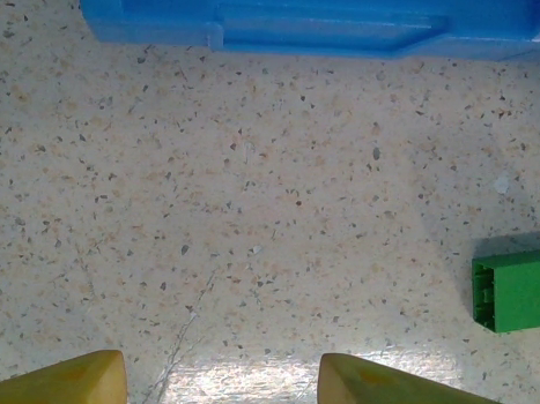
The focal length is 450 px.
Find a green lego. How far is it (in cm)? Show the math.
Location: (522, 290)
Edge pixels: (519, 253), (528, 327)
Apparent span = √((528 - 519)² + (327 - 253)²) = 75 px
Actual span ≈ 3.3 cm
Distance = focal length × actual span / apparent span = 450 × 3.3 / 75 = 19.8 cm
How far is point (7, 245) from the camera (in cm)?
19.0
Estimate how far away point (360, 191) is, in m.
0.202
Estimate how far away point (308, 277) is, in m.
0.205
